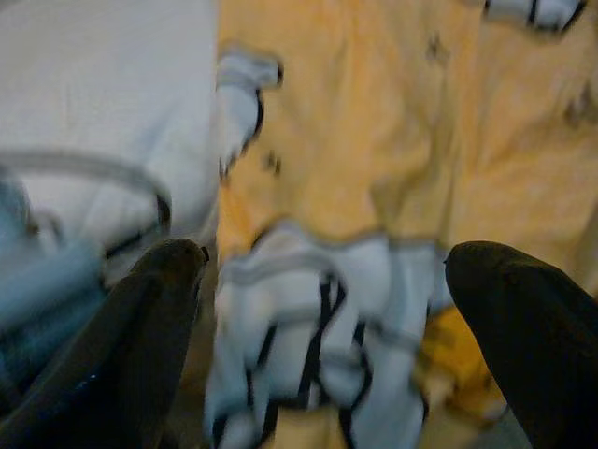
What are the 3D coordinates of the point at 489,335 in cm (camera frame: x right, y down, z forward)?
(4.4, 2.6, 8.6)

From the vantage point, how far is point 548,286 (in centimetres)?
7.1

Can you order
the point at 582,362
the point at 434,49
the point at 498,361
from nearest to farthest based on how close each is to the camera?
1. the point at 582,362
2. the point at 498,361
3. the point at 434,49

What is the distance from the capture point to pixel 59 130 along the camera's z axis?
1.349ft

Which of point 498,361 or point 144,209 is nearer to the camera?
point 498,361

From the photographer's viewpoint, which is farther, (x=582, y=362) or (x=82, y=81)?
(x=82, y=81)

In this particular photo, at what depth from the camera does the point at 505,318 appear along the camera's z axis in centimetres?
7.8

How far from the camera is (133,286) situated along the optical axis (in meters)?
0.074

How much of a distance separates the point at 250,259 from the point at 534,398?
7.21 inches

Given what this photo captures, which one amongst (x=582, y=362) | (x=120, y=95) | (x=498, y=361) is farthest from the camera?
(x=120, y=95)

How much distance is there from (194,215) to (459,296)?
0.277 meters

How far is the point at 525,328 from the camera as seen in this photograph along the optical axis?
72 millimetres

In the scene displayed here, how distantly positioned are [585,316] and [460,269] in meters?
0.034

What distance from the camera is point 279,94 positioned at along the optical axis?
1.077 feet

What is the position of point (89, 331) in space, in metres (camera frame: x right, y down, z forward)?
(-0.036, 0.019, 0.065)

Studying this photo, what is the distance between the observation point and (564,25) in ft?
0.998

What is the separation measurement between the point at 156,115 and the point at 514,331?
0.384m

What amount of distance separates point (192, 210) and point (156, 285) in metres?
0.272

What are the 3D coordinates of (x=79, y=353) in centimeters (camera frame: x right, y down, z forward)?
(-3.5, 2.1, 6.1)

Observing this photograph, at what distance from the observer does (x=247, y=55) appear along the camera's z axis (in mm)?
356

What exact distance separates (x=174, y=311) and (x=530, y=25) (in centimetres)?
37.1

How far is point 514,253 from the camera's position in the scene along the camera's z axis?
0.275 ft

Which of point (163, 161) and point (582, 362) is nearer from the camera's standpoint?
point (582, 362)
